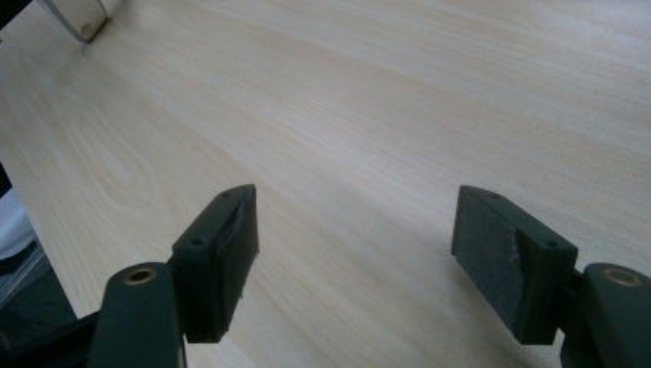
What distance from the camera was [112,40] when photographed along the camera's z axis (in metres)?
0.284

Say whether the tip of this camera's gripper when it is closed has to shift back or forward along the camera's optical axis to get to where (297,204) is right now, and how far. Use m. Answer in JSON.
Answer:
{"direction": "forward", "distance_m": 0.041}

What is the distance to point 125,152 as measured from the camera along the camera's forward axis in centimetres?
21.3

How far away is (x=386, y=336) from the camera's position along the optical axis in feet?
0.389

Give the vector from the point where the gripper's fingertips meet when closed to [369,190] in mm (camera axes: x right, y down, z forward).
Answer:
(10, -3, 32)

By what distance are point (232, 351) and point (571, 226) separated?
13.5 centimetres

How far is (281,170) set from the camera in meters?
0.165

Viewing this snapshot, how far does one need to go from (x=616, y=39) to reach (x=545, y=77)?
3.0 cm

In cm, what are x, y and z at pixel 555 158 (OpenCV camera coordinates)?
(8.7, -0.9, 12.5)

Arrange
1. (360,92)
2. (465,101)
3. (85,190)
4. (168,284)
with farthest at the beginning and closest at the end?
(85,190), (360,92), (465,101), (168,284)

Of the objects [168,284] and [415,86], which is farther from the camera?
[415,86]

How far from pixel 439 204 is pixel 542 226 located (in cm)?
5.9

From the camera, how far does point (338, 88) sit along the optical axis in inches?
6.90

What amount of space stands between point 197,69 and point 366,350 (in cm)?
20.1

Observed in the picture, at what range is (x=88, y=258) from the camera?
0.605ft

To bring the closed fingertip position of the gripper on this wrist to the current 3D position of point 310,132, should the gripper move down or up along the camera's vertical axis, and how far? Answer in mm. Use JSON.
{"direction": "up", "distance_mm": 32}

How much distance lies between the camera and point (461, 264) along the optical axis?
111 millimetres

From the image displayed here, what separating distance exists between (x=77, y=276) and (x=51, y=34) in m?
0.289

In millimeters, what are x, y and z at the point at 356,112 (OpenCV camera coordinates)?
(16, -35, 164)

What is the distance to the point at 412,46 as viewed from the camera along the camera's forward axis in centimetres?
17.0

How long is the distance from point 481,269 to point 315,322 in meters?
0.069

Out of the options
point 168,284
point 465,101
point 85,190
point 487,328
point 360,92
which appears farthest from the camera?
point 85,190

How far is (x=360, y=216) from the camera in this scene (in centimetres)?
14.1

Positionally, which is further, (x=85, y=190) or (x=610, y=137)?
(x=85, y=190)

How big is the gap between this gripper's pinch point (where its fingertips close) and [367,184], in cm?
3.6

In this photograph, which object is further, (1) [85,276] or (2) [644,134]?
(1) [85,276]

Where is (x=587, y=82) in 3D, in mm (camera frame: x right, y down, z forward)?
(105, -41, 133)
